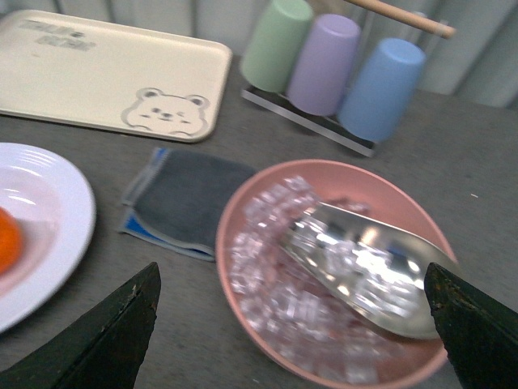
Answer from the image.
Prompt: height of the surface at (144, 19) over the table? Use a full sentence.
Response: Relative to the table, the height of the surface at (144, 19) is 1.4in.

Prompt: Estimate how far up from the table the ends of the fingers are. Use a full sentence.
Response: The tool tip's height over the table is 8.9in.

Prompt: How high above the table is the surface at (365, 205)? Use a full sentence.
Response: Measured up from the table, the surface at (365, 205) is at 3.0in.

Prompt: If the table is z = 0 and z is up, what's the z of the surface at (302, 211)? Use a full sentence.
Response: Measured up from the table, the surface at (302, 211) is at 2.9in.

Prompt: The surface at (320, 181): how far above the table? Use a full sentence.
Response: Relative to the table, the height of the surface at (320, 181) is 3.3in.

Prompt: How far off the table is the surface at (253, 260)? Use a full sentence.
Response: The surface at (253, 260) is 2.4in above the table.

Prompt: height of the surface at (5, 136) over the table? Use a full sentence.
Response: Measured up from the table, the surface at (5, 136) is at 0.0in.

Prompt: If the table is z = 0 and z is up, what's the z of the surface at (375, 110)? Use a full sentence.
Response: Relative to the table, the height of the surface at (375, 110) is 3.8in.

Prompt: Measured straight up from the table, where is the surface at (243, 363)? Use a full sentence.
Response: Measured up from the table, the surface at (243, 363) is at 0.0in.

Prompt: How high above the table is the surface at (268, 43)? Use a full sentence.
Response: Measured up from the table, the surface at (268, 43) is at 4.7in.

